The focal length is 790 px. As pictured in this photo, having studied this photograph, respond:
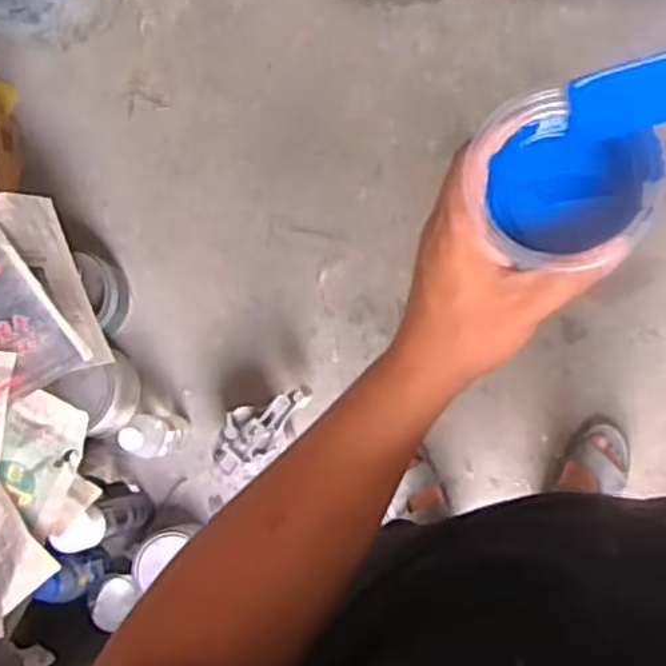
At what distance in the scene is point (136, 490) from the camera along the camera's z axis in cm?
127.3

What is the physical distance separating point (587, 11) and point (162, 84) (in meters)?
0.779

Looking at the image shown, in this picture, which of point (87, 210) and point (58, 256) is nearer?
point (58, 256)

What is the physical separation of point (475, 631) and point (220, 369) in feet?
3.587

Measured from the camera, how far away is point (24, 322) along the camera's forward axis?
42.13 inches

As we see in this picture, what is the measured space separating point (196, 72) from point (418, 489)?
0.849m

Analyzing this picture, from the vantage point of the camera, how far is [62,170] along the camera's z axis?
4.818ft

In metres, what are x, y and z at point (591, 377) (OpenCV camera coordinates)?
(0.439, 0.076, 1.330)

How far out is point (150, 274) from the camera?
4.662ft

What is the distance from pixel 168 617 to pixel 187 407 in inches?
40.63

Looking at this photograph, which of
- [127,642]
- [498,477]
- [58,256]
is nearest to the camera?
[127,642]

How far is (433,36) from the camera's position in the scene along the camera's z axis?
142.6cm

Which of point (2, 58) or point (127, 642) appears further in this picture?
point (2, 58)

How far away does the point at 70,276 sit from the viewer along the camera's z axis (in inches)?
47.35

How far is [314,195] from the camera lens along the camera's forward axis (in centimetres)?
142.3

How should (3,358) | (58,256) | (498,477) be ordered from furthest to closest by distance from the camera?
(498,477) → (58,256) → (3,358)

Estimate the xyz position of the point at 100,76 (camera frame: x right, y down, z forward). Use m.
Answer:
(-0.420, -0.463, 1.469)

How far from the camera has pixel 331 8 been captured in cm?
146.5

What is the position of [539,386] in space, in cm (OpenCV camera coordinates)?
(35.3, 9.2, 134.1)

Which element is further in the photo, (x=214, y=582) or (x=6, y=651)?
(x=6, y=651)

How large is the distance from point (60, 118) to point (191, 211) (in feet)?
0.984

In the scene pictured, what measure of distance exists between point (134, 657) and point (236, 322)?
3.477ft

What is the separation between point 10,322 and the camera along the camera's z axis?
106.6 cm
